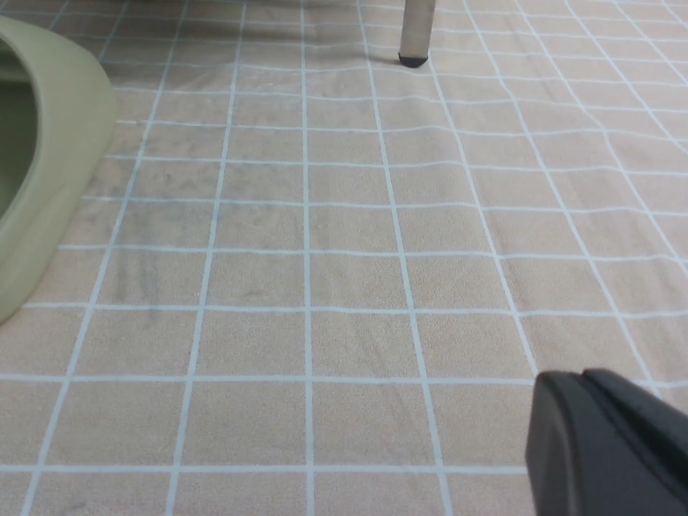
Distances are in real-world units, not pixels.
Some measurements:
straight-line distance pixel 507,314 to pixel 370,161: 133 millimeters
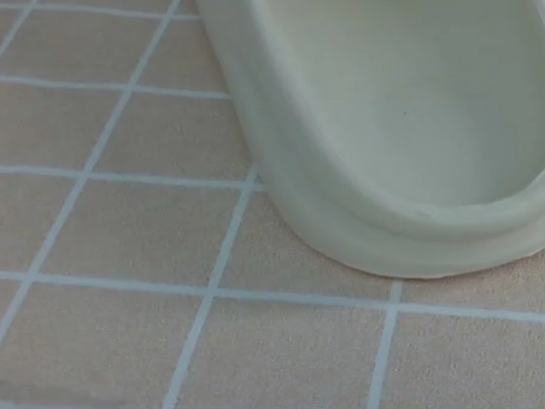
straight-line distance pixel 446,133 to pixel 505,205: 47 millimeters
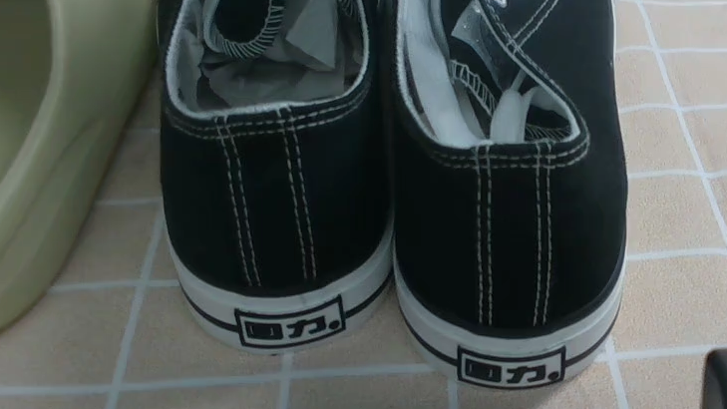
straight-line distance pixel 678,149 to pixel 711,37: 79 millimeters
